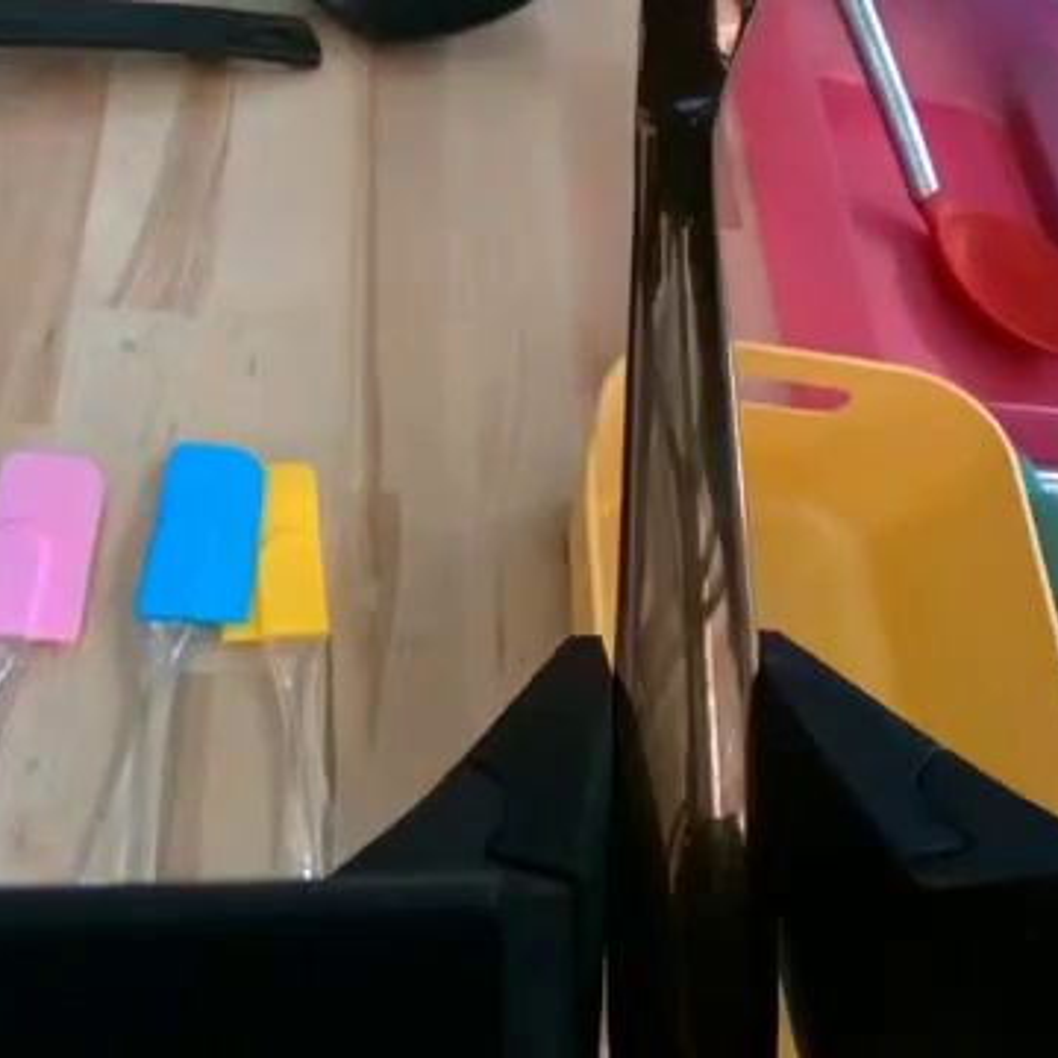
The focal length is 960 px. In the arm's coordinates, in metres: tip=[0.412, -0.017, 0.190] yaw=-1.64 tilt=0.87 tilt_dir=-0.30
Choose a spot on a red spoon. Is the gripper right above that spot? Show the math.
Red spoon: pixel (1015, 280)
Going straight down, the gripper lands at: (459, 895)
Error right in the picture ≈ 0.241 m
Error up in the picture ≈ 0.277 m
Picture right, in the arm's axes = (cos(yaw), sin(yaw)) = (cos(-1.64), sin(-1.64)) = (-0.069, -0.998)
Picture up, in the arm's axes = (-sin(yaw), cos(yaw)) = (0.998, -0.069)
Move = error right × picture right + error up × picture up = 0.241 × (-0.069, -0.998) + 0.277 × (0.998, -0.069) = (0.260, -0.260) m
New position = tip + move = (0.412, -0.017) + (0.260, -0.260) = (0.672, -0.277) m
Length of the move = √(0.260² + (-0.260)²) = 0.368 m
Lined up (within 0.02 m)? 0.368 ≥ 0.02, so no
